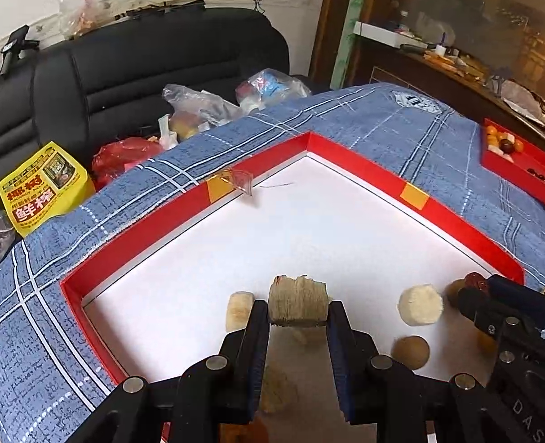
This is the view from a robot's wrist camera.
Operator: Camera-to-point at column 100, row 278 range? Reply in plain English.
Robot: The point at column 100, row 278 sits about 0.149 metres away.
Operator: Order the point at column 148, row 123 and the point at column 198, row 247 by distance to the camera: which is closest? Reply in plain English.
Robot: The point at column 198, row 247 is closer to the camera.
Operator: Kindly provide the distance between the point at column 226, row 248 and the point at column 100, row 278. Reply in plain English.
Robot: 0.090 metres
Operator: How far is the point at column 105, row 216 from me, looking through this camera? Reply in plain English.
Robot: Depth: 0.185 metres.
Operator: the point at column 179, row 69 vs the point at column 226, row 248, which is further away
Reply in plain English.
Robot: My answer is the point at column 179, row 69.
